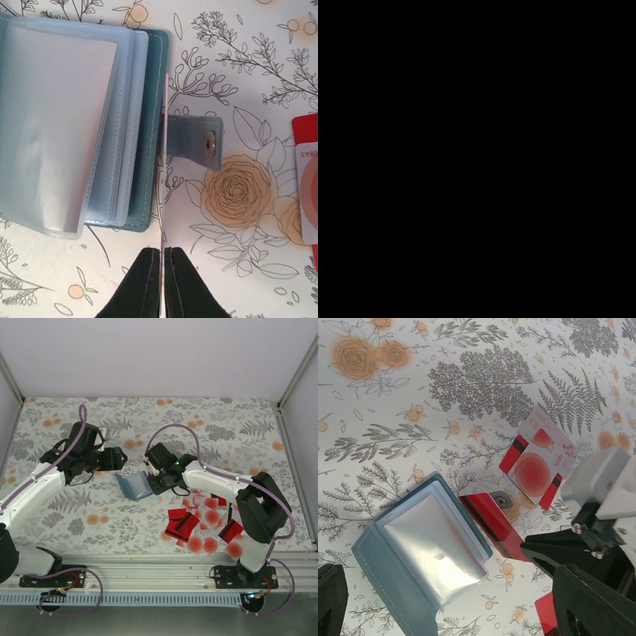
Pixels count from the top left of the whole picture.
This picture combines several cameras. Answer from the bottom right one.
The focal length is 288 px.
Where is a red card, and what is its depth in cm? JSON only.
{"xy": [490, 529], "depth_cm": 28.5}
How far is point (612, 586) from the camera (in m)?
0.177
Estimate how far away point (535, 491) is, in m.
0.344
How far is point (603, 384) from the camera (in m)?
0.443
